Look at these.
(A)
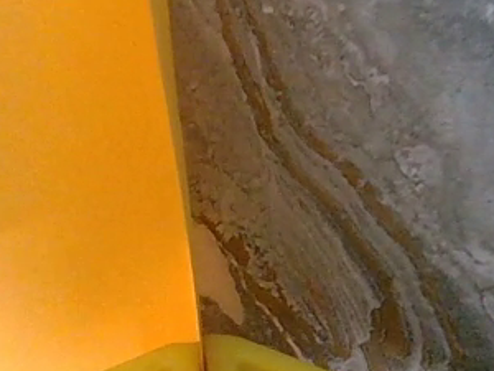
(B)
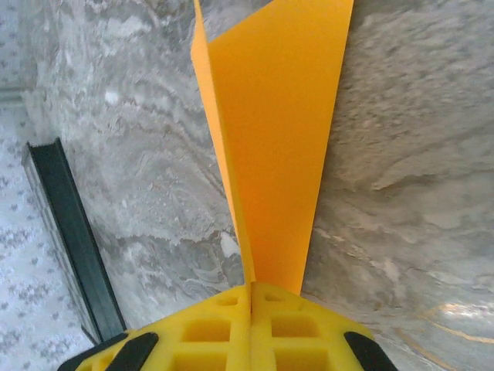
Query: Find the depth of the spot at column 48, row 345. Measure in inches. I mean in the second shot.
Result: 22.3 inches
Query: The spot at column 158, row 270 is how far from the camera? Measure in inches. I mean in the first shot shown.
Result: 4.1 inches
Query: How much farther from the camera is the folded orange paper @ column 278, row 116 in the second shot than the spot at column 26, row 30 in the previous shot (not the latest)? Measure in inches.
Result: 1.5 inches
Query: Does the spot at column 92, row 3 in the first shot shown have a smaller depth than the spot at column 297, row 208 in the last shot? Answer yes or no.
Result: yes
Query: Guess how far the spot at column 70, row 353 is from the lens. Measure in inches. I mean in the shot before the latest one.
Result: 4.4 inches
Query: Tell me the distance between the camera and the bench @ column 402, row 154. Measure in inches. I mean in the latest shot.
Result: 4.0 inches
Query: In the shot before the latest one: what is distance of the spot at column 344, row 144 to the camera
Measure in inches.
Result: 3.9 inches
